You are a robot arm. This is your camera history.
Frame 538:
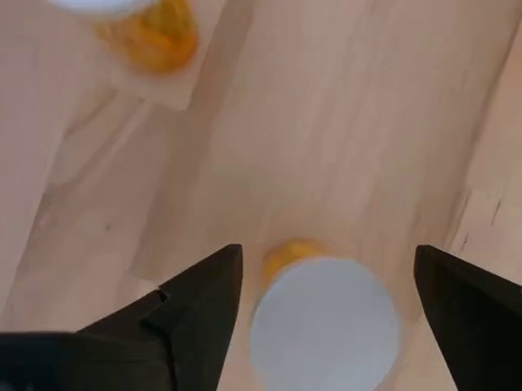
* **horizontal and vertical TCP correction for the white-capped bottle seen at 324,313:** left by 0.2 inches and down by 0.3 inches
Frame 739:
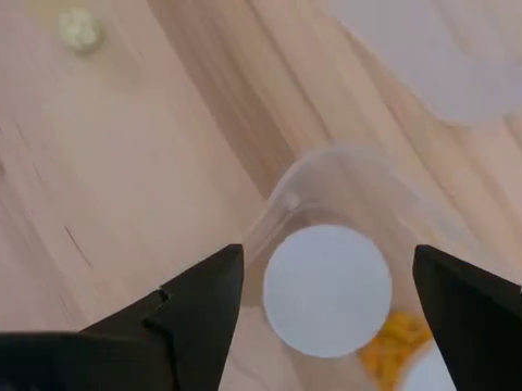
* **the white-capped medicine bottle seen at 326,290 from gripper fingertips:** 0.6 inches
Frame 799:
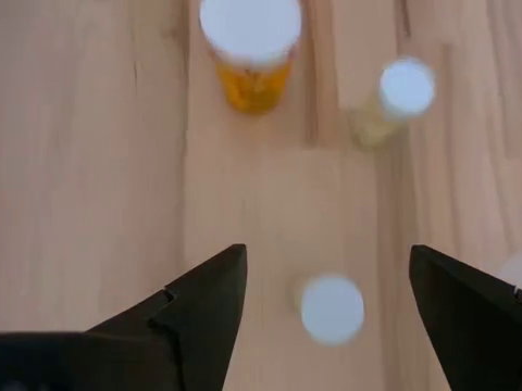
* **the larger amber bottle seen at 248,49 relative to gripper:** left by 1.3 inches, up by 2.4 inches and forward by 2.7 inches
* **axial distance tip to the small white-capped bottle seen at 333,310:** 0.9 inches
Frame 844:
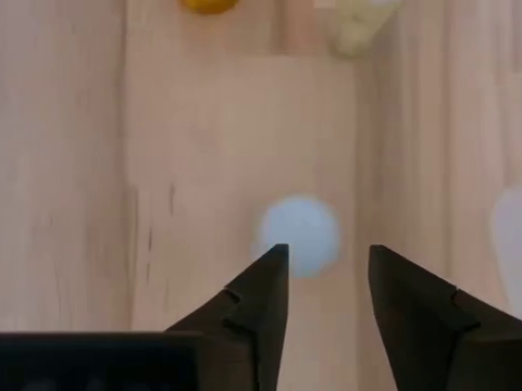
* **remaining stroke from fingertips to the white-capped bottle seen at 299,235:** 2.5 inches
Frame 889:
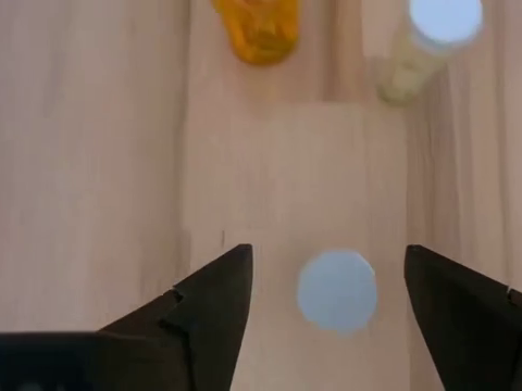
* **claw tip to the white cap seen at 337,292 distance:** 0.5 inches
